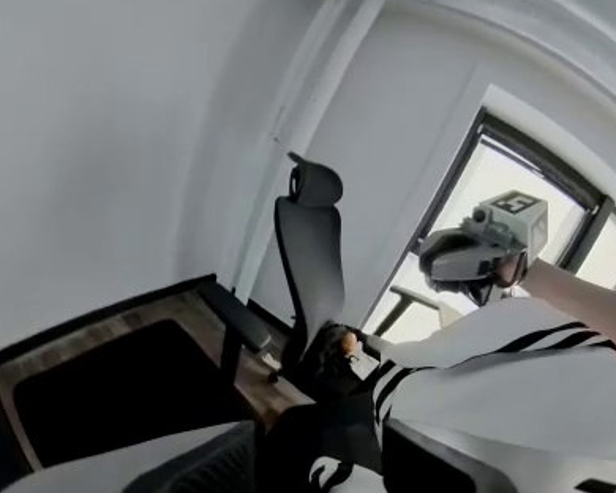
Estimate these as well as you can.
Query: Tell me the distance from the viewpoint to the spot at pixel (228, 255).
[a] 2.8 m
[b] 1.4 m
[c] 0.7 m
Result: [b] 1.4 m
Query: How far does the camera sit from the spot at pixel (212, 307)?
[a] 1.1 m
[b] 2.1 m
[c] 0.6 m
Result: [c] 0.6 m
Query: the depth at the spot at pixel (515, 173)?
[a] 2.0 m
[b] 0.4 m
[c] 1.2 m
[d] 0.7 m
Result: [c] 1.2 m
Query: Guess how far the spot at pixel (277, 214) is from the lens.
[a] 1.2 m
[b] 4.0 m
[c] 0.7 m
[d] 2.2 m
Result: [c] 0.7 m
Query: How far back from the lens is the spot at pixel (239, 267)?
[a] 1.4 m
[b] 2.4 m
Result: [a] 1.4 m
